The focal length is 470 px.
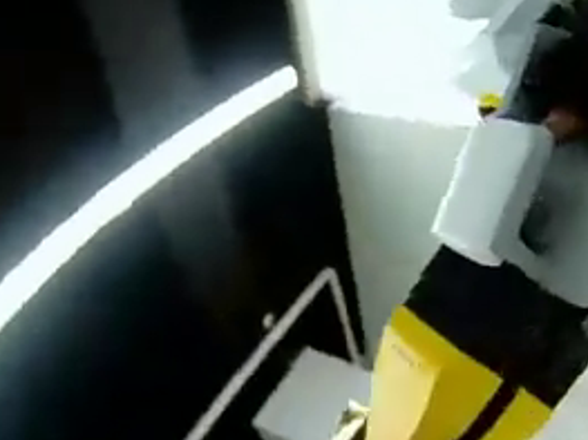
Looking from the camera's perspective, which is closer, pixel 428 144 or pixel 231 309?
pixel 428 144

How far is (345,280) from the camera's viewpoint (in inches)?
143.03

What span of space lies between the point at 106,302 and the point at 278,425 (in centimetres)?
145.5

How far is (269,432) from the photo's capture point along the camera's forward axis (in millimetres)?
2949

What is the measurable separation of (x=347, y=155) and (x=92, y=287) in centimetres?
172.4

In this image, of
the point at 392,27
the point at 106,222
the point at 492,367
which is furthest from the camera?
the point at 392,27

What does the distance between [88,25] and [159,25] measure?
0.397m

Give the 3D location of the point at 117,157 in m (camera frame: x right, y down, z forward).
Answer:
(-0.849, -0.331, 2.172)

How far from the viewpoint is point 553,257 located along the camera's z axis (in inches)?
3.54

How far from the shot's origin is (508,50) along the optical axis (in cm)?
12.7

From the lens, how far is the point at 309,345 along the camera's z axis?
3.560 metres

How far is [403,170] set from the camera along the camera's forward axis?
2.816m

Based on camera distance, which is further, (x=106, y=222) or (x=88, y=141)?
(x=88, y=141)

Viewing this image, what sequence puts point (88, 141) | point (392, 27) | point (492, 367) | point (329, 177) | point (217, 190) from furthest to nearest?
point (329, 177)
point (217, 190)
point (392, 27)
point (88, 141)
point (492, 367)

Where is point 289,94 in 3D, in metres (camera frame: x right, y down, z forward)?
(-0.047, -0.819, 3.024)

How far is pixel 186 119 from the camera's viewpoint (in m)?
2.241

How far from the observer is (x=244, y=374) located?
2877mm

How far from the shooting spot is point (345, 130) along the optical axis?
9.609ft

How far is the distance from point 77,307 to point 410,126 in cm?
201.0

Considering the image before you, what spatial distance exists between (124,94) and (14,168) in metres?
0.624

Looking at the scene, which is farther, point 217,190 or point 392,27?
point 217,190

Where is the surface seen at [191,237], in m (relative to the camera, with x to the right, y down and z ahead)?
(-0.579, 0.085, 2.635)

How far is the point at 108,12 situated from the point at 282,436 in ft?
8.866
